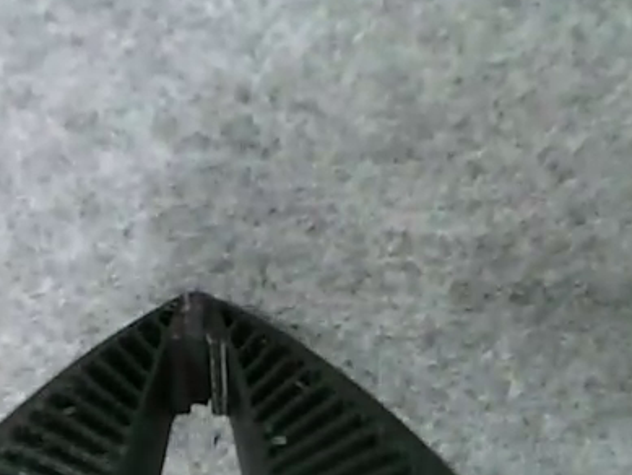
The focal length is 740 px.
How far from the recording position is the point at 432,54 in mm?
108

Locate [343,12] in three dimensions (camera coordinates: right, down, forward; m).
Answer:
(0.004, -0.032, 0.105)

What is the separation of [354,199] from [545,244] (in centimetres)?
3.1

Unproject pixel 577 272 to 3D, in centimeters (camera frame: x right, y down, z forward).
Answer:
(4.1, 0.5, 12.3)

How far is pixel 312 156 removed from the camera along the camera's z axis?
0.367 feet

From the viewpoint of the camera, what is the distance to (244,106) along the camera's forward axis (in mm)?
108

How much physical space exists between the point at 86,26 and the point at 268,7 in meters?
0.03

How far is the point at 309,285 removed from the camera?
0.392ft

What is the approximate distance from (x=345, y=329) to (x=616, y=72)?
56 millimetres

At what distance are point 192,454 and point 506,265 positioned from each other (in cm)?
6.1

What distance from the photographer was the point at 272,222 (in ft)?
0.38

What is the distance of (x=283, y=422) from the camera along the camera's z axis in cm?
9.7

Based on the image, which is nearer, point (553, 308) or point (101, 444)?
point (101, 444)

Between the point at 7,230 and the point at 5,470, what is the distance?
0.04 m

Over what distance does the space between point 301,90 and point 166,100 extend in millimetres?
20

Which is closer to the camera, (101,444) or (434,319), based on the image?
(101,444)

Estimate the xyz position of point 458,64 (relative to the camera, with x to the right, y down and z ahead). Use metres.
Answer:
(0.021, -0.025, 0.109)

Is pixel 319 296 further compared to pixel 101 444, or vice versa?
pixel 319 296

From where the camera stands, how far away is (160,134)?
108mm

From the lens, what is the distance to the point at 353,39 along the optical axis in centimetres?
10.6

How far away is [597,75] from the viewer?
0.11m
